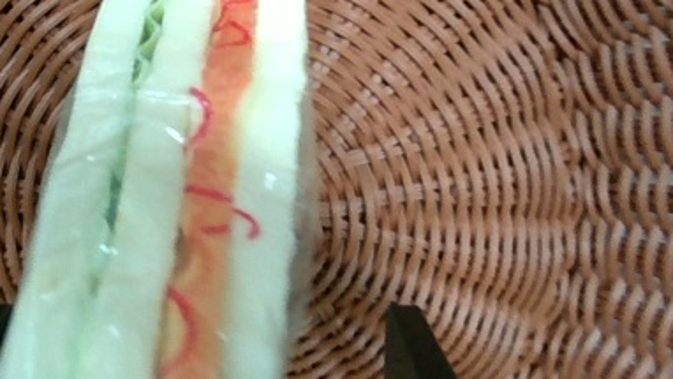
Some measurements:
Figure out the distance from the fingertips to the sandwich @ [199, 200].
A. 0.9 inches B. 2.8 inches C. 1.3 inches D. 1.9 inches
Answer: D
